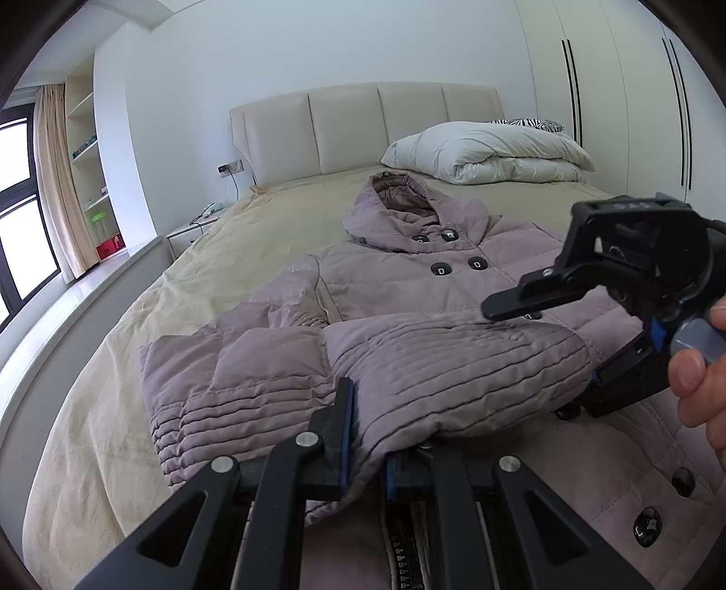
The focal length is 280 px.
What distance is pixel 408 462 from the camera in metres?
0.074

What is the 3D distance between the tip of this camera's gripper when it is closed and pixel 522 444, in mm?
107

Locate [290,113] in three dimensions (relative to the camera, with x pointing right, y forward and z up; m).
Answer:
(-0.445, 1.337, 1.233)

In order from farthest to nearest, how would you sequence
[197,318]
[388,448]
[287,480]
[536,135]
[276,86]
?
[276,86]
[536,135]
[197,318]
[388,448]
[287,480]

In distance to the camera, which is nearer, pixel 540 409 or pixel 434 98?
pixel 540 409

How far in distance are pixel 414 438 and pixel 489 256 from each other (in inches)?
12.33

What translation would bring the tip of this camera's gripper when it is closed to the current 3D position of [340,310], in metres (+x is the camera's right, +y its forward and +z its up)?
(-0.020, 0.122, 0.037)

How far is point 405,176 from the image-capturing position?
515mm

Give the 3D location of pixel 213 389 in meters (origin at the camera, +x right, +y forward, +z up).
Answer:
(-0.085, 0.137, -0.043)

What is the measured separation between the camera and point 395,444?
0.079 meters

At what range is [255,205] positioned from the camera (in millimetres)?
1098

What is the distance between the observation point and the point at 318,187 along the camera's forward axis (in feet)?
3.958

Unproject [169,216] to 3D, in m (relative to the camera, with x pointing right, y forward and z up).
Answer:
(-1.340, 1.496, 0.672)

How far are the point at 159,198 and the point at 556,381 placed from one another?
2105mm

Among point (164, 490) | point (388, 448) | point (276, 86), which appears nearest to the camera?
point (388, 448)

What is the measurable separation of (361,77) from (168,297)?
1816 mm

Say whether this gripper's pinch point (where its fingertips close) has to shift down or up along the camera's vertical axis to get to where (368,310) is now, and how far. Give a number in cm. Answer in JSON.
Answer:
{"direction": "up", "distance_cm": 3.8}

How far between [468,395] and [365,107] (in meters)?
1.814

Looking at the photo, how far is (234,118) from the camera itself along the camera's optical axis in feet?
4.365

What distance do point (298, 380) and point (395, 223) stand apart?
326 mm

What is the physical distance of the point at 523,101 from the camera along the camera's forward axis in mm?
1433

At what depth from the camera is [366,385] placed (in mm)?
108

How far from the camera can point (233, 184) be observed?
1621mm

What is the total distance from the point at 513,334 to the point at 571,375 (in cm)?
3.6

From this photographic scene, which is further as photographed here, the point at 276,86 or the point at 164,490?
the point at 276,86

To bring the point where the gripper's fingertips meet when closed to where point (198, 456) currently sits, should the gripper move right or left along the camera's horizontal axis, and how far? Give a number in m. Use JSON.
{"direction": "left", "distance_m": 0.080}

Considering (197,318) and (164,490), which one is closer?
(164,490)
